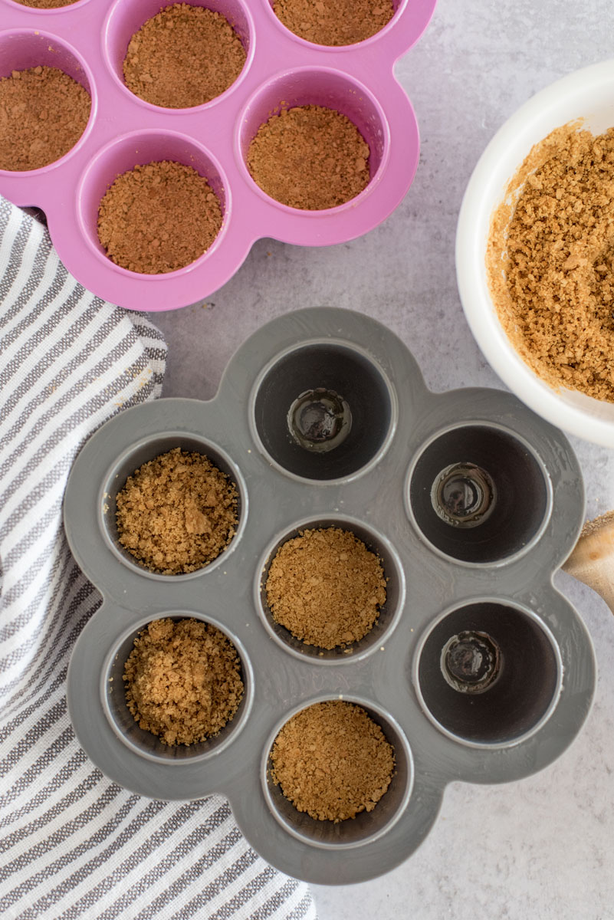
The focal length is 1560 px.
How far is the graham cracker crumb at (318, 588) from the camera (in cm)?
58.7
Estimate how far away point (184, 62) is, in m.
0.604
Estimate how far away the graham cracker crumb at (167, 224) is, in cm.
60.0
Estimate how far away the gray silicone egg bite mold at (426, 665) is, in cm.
57.7
